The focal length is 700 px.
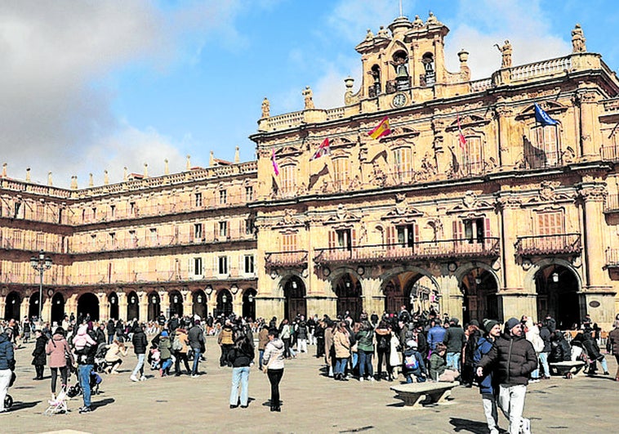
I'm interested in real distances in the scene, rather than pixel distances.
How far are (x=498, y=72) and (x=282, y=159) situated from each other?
1587cm

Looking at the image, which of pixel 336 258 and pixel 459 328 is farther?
pixel 336 258

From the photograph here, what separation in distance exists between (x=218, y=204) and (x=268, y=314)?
45.4ft

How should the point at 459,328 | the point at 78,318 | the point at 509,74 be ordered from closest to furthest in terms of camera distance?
1. the point at 459,328
2. the point at 509,74
3. the point at 78,318

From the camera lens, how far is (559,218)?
125 ft

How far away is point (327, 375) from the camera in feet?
72.6

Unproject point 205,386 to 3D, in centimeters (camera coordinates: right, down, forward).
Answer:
(-293, 476, 1984)

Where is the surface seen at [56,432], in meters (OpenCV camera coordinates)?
(-4.02, 3.43, 11.20)

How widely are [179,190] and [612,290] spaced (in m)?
37.4

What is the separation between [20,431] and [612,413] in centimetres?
1134

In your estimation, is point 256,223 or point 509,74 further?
point 256,223

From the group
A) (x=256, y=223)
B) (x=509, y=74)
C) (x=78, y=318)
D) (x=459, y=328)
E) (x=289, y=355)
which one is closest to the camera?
(x=459, y=328)

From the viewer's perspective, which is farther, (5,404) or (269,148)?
(269,148)

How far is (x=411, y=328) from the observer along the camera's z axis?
74.2ft

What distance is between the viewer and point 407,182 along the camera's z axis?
4334 centimetres

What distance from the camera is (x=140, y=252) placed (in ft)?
205

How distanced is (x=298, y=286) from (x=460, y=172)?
15254mm

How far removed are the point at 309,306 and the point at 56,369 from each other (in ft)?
99.8

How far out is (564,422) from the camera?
13016 millimetres

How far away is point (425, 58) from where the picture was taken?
4469 cm

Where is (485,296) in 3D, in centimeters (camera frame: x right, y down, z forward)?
(1138, 512, 4553)

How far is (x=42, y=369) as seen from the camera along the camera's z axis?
2219cm

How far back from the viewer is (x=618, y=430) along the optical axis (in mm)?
12055
